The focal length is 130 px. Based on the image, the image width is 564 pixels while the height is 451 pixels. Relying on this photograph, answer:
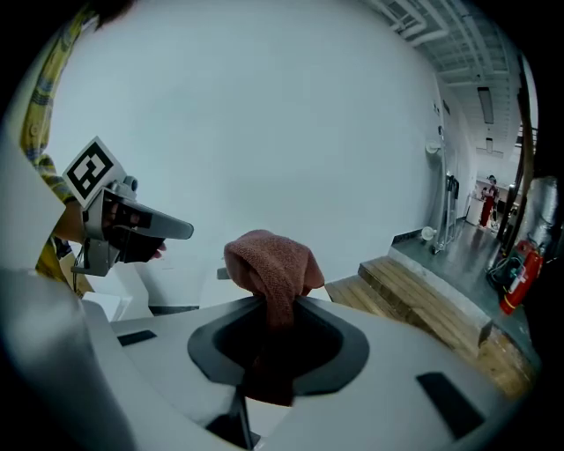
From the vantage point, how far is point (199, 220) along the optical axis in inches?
22.04

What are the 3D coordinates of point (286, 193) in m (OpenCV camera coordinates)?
(0.019, -0.157, 0.619)

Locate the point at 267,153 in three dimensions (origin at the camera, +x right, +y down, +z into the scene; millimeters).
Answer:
(-67, -318, 536)

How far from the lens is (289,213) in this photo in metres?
0.657

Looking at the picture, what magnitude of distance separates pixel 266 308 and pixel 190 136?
667mm

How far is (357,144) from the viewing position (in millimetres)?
608

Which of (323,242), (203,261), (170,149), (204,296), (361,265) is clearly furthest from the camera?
(361,265)

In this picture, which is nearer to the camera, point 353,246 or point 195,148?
point 195,148

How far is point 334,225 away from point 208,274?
0.676 m

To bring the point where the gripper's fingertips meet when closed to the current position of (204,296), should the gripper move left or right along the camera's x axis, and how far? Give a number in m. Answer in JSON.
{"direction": "left", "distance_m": 0.233}

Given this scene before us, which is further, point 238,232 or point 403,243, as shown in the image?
point 403,243

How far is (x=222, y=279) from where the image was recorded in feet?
1.343

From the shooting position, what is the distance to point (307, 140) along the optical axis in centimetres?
55.2

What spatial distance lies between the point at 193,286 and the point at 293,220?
70.5cm

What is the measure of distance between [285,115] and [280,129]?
0.229ft

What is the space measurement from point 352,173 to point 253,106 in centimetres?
59.4

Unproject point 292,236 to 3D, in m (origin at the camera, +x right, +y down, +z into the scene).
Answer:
(0.049, 0.054, 0.703)

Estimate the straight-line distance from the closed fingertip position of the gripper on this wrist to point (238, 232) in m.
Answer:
0.560

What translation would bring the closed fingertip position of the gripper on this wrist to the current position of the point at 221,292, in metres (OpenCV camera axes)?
(-0.183, 0.154, 0.260)

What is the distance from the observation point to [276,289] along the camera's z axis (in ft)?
0.288

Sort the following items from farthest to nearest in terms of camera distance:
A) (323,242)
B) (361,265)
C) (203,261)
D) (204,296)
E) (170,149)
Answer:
(361,265) > (323,242) > (203,261) > (170,149) > (204,296)

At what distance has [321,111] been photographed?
51.2cm

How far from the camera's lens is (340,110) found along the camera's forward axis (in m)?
0.525

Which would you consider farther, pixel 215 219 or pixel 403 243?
pixel 403 243

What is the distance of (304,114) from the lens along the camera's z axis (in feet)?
1.652

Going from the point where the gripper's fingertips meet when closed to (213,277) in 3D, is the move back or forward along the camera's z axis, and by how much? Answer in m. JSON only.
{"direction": "forward", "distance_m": 0.304}

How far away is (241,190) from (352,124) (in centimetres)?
67.9
